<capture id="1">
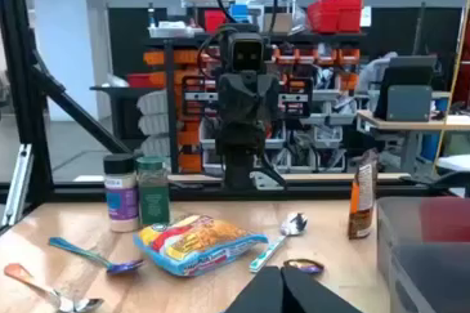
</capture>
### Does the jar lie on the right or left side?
left

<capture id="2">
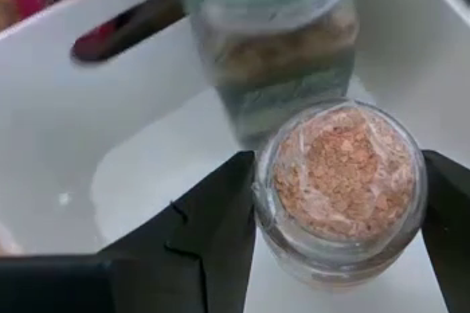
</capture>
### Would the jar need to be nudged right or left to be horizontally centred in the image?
left

